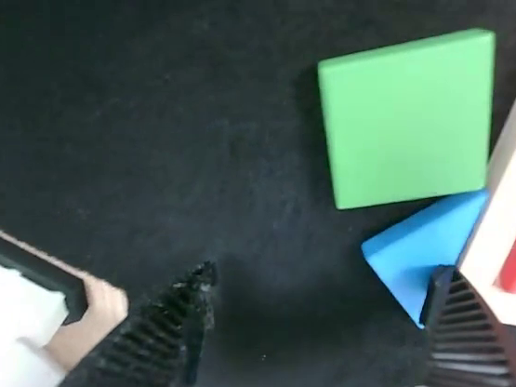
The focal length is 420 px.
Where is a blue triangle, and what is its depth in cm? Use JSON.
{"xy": [421, 257], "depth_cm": 11.7}
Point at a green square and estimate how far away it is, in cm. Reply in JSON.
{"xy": [408, 115], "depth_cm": 9.5}
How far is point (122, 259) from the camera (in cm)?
13.5
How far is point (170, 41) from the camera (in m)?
0.101
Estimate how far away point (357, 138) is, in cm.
9.8
